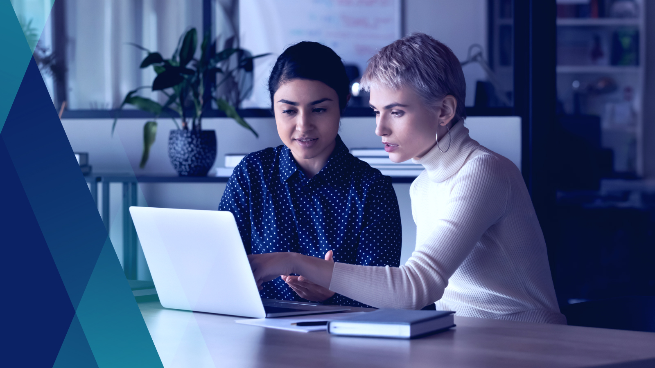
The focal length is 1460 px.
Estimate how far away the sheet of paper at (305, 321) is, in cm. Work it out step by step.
Edges: (236, 320), (365, 312)
True span ≈ 28.1 cm
Apparent span = √((365 − 236)² + (320 − 312)²) = 129 px
Distance from the camera = focal length × true span / apparent span = 1460 × 28.1 / 129 = 318.0 cm
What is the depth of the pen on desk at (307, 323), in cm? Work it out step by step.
Edges: (290, 324), (327, 322)
True span ≈ 7.9 cm
Apparent span = √((327 − 290)² + (324 − 322)²) = 37 px
Distance from the camera = focal length × true span / apparent span = 1460 × 7.9 / 37 = 311.7 cm
